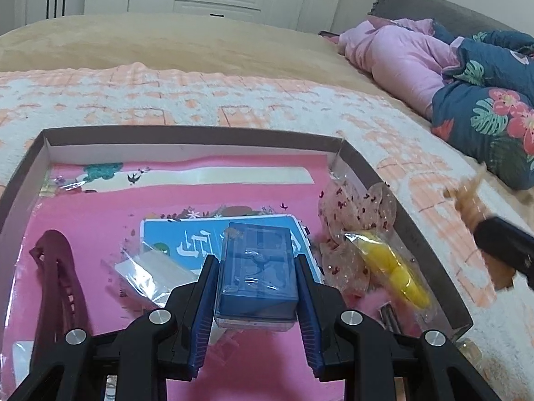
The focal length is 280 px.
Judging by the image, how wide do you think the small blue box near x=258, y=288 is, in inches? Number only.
1.1

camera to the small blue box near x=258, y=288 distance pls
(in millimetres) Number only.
98

